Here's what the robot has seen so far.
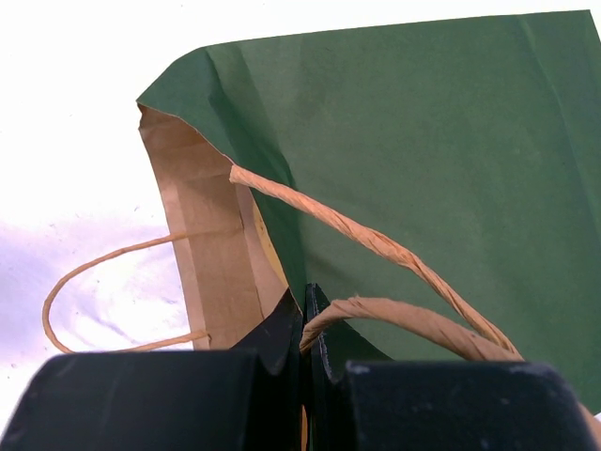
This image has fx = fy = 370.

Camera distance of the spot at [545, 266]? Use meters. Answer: approximately 0.284 meters
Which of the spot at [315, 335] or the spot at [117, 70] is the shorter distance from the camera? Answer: the spot at [315, 335]
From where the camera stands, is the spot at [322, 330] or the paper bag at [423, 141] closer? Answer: the spot at [322, 330]
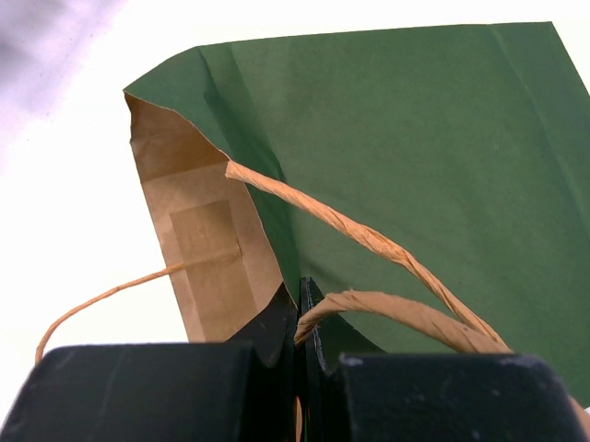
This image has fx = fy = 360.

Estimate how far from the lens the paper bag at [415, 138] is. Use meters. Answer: approximately 0.284 meters
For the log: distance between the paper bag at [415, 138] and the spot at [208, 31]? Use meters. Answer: approximately 0.232 meters
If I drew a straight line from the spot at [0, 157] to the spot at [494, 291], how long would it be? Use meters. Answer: approximately 0.454 meters
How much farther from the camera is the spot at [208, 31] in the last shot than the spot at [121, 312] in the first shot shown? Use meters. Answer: 0.056 meters
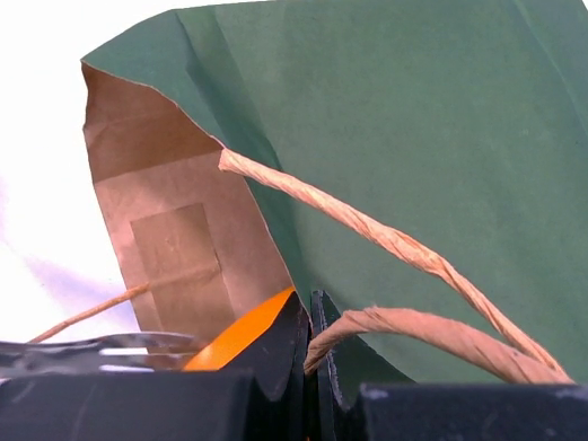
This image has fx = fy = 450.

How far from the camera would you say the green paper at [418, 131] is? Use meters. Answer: approximately 0.257 meters
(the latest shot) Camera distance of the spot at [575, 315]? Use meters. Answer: approximately 0.258 meters
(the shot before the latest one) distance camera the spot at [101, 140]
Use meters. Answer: approximately 0.340 meters
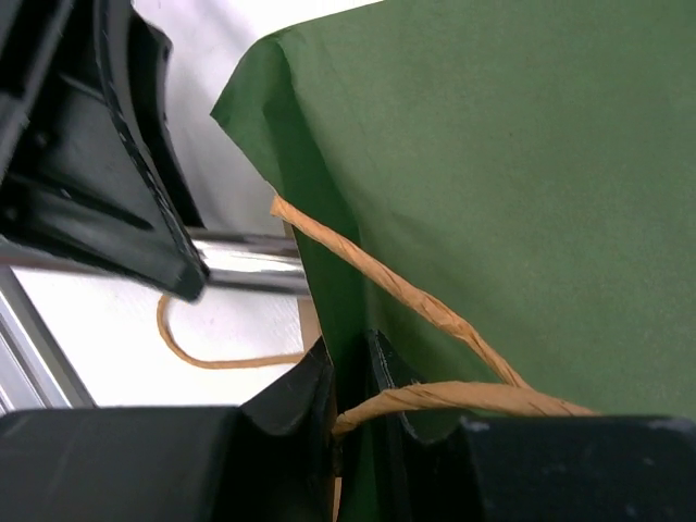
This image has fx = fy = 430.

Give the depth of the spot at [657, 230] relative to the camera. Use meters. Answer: approximately 0.234 meters
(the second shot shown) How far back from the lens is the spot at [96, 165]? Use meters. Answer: approximately 0.336 meters
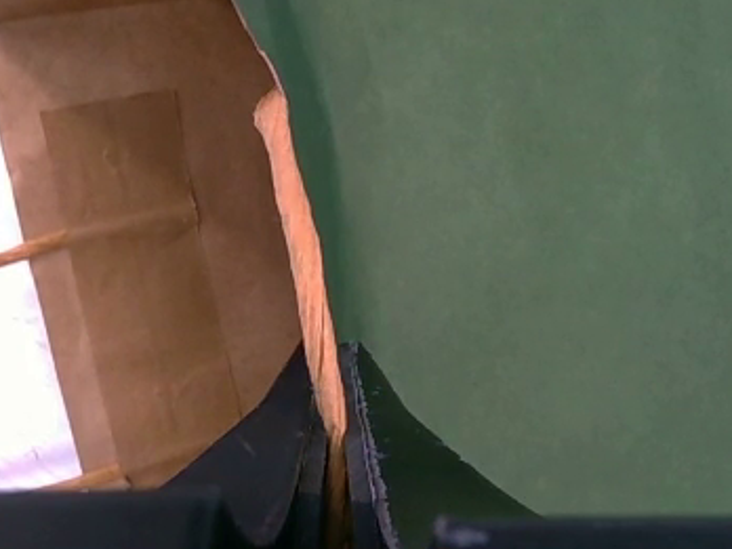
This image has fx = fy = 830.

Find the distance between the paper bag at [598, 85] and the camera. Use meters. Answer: approximately 0.302 meters
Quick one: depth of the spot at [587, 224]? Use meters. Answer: approximately 0.297 meters
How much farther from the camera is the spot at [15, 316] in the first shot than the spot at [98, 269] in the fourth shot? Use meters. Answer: 0.128 meters
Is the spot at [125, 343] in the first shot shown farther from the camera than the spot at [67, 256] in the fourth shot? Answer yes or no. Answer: yes
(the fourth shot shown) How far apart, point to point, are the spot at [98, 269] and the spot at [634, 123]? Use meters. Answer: approximately 0.277 meters
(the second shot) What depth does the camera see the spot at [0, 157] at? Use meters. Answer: approximately 0.339 meters
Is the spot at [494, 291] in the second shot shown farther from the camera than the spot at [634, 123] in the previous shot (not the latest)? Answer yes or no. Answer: yes
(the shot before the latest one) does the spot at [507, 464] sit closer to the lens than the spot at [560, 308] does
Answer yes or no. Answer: yes
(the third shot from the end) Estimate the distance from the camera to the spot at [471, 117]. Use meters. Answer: approximately 0.262 meters
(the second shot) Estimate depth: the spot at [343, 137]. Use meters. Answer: approximately 0.269 meters
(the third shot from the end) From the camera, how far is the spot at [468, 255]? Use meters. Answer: approximately 0.256 meters
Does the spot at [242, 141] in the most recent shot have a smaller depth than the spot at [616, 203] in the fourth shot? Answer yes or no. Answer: no
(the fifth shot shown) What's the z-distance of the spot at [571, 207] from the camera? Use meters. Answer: approximately 0.294 meters
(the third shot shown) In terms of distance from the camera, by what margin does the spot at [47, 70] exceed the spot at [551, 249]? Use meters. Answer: approximately 0.085 meters
